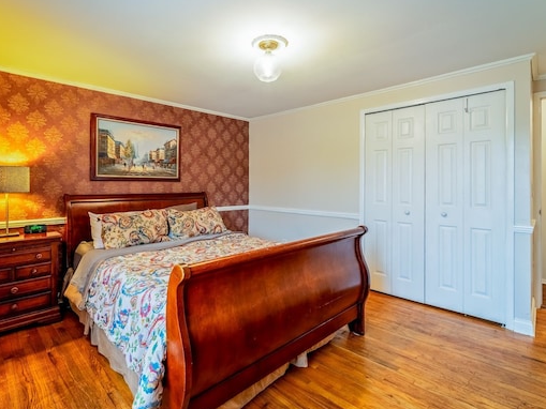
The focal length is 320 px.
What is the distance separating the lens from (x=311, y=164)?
4.24 meters

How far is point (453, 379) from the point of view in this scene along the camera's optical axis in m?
2.17

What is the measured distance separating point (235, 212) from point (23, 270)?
279 centimetres

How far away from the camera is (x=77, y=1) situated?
68.8 inches

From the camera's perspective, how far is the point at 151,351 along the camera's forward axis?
1520 mm

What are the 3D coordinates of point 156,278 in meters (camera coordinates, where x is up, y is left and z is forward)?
(-0.48, 0.77, 2.02)

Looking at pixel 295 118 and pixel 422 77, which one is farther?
pixel 295 118

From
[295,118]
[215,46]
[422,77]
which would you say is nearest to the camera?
[215,46]

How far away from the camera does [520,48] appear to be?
102 inches

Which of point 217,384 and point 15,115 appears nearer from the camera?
point 217,384

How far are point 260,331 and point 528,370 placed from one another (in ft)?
6.23

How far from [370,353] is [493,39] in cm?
249

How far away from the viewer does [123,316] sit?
1.91m

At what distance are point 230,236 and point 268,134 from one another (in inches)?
73.7

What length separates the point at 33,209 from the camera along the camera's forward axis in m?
2.89

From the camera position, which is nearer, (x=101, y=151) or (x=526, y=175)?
(x=526, y=175)

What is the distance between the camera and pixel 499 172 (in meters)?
2.93

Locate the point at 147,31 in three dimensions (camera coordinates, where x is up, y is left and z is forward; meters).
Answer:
(1.20, 0.88, 2.11)

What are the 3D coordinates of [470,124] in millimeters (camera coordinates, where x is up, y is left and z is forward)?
(747, -1822, 3064)

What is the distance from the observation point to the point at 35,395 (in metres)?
1.81

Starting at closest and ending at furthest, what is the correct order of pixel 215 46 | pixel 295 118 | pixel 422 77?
pixel 215 46
pixel 422 77
pixel 295 118

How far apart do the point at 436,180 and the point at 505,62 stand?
113cm

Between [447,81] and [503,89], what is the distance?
0.46m
